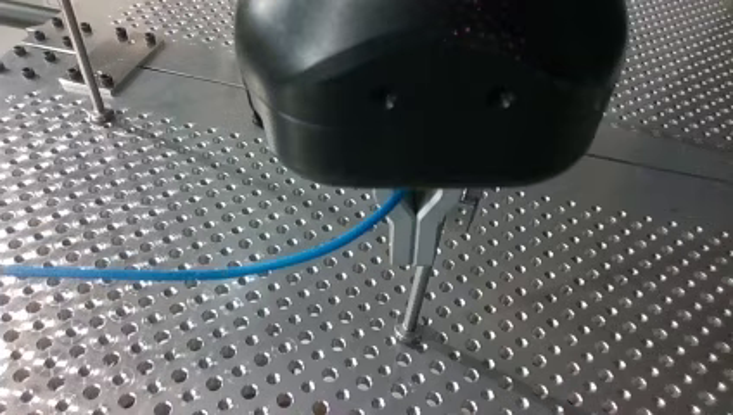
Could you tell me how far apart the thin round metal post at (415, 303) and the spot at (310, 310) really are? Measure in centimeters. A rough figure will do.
7 cm
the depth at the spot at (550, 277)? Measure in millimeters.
367 mm
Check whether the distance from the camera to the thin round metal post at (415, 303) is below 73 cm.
yes
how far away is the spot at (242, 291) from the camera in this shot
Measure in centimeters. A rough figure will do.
33 cm
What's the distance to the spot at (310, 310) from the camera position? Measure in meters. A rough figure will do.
0.33 m
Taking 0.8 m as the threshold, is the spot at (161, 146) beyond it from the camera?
no
